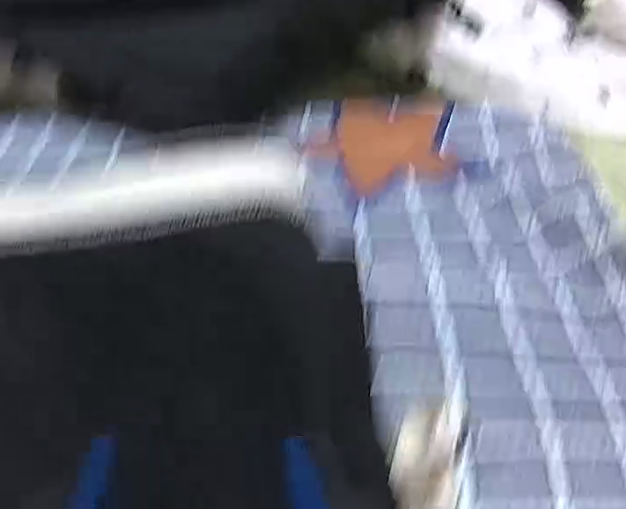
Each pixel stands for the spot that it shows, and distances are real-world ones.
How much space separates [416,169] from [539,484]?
295mm

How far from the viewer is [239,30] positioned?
1.505 ft

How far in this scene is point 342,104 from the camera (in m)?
0.531

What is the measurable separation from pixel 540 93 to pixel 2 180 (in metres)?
0.612

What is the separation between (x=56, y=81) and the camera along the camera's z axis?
0.566 m

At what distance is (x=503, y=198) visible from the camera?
39.8 cm

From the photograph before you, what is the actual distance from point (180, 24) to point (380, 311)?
0.334 m

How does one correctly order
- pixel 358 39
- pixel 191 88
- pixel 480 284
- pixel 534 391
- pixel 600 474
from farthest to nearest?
pixel 358 39 → pixel 191 88 → pixel 480 284 → pixel 534 391 → pixel 600 474

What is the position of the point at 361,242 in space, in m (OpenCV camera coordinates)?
(0.032, -0.008, 0.357)

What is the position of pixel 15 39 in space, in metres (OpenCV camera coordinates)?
(-0.292, -0.232, 0.468)

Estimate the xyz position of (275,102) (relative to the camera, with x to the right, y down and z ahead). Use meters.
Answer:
(-0.032, -0.144, 0.503)

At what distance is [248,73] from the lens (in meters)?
0.463

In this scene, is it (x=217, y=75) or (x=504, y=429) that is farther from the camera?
(x=217, y=75)

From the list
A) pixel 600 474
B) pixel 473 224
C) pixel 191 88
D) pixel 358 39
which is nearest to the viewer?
pixel 600 474

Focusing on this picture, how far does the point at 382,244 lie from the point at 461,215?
0.251 feet

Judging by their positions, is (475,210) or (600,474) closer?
(600,474)

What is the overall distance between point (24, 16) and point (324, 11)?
1.002ft

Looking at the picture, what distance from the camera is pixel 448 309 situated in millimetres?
298

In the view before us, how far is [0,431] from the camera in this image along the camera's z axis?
160 millimetres

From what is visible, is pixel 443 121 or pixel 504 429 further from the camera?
pixel 443 121

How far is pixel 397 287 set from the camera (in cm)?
31.5

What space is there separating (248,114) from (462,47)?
315 mm

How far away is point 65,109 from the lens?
1.856 feet
